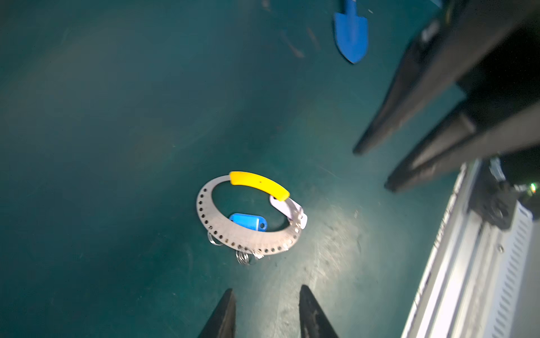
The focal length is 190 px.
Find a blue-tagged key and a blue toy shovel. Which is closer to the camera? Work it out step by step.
Blue-tagged key: pixel (254, 222), depth ≈ 23.5 cm
Blue toy shovel: pixel (351, 25), depth ≈ 33.7 cm
Compare the depths: 23.5 < 33.7
Answer: blue-tagged key
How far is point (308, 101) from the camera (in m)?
0.29
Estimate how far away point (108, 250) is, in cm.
20.4
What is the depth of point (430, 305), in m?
0.26
